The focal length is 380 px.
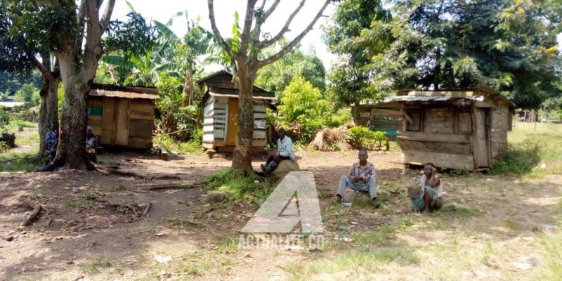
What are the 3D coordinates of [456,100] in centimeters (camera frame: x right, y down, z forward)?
(448, -103, 960)

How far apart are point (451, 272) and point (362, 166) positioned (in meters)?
3.20

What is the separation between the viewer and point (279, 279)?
3.86 meters

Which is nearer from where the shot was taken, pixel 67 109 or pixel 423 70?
pixel 67 109

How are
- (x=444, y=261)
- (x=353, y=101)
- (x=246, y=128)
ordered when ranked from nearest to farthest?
(x=444, y=261) < (x=246, y=128) < (x=353, y=101)

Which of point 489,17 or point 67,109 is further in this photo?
point 489,17

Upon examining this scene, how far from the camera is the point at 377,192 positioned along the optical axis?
311 inches

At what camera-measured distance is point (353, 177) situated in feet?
22.6

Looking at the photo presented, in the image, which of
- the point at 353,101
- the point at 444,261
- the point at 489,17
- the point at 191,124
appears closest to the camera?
the point at 444,261

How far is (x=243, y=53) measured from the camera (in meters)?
8.03

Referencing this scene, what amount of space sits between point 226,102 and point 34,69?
6.10 metres

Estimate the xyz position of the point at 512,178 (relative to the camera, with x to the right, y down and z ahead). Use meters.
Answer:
(5.86, 0.97, 9.53)

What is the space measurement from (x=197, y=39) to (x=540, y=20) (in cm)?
1449

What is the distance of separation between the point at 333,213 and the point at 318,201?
82 centimetres

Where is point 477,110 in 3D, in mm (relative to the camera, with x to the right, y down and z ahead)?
(5240, -797, 10055)

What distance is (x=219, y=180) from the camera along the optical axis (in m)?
8.30

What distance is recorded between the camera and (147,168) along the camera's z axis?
10.9 metres

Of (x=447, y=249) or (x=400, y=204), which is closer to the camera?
(x=447, y=249)

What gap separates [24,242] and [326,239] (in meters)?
3.92

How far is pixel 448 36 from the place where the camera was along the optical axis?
13109mm

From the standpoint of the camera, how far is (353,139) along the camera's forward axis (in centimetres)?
1689

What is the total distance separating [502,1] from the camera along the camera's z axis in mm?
13000

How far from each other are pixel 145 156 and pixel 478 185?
1072cm
